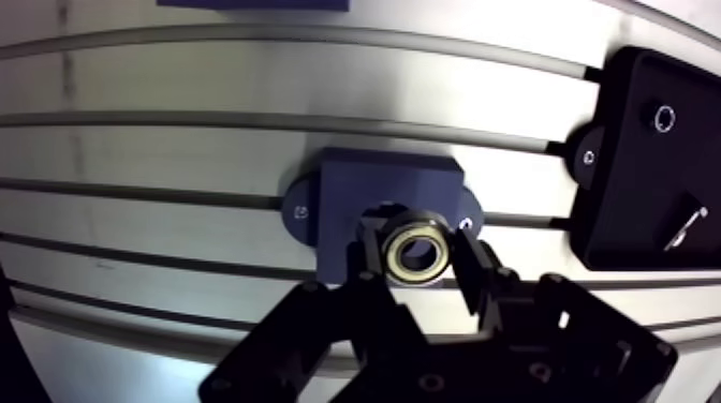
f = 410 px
The vector from the bearing at pixel (x=416, y=247) to the blue housing at pixel (x=354, y=193) has a length of 5.0 cm.
The vector from the point at (x=153, y=303) to the point at (x=505, y=262) has a length of 25.3 cm.
The vector from the point at (x=159, y=163) to the point at (x=503, y=87) has a length of 20.7 cm.
The vector from the point at (x=123, y=162) to the point at (x=512, y=91) has a length of 23.8 cm.
Given the bearing at pixel (x=416, y=247) and the point at (x=159, y=163), the farther one from the lens is the point at (x=159, y=163).
From the viewpoint of this photo, the blue housing at pixel (x=354, y=193) is 21.3 cm away.
